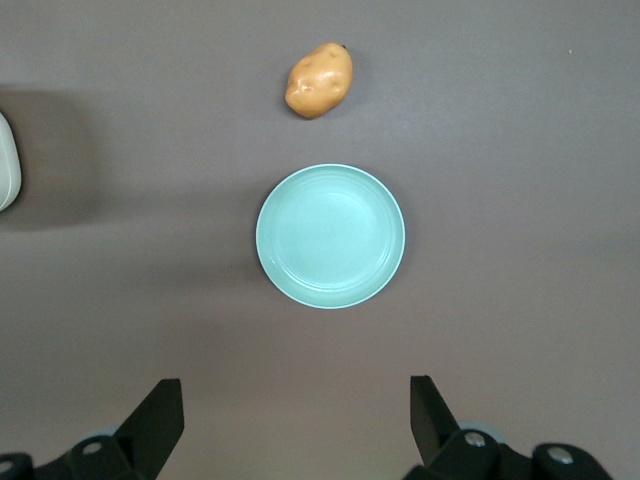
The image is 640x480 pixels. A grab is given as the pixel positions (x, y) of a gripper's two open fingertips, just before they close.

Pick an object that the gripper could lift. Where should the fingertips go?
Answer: [[283, 81], [356, 82]]

